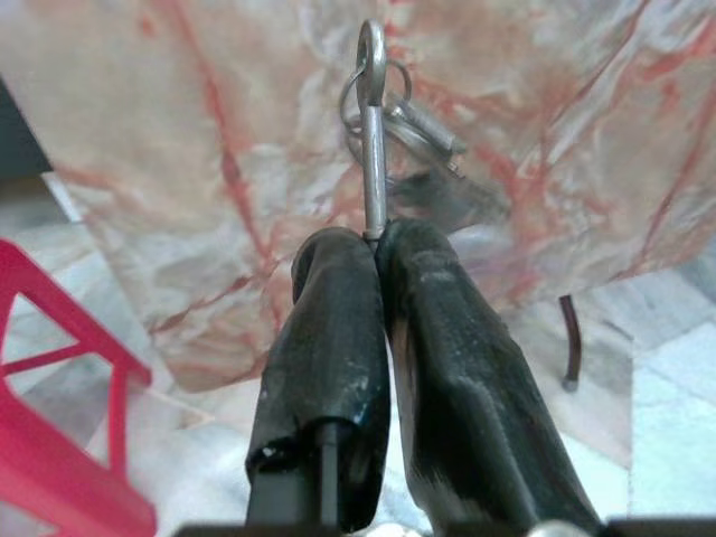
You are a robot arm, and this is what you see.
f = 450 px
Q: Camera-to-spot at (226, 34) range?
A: ~0.337 m
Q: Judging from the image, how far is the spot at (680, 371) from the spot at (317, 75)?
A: ~0.981 m
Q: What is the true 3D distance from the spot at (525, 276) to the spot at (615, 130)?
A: ~0.223 m
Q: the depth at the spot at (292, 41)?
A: ~0.352 m
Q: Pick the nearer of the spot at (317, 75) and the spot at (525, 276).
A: the spot at (317, 75)
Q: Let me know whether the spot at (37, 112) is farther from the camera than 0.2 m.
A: yes
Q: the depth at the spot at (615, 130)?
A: ~0.509 m
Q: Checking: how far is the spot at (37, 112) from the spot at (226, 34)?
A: ~0.153 m
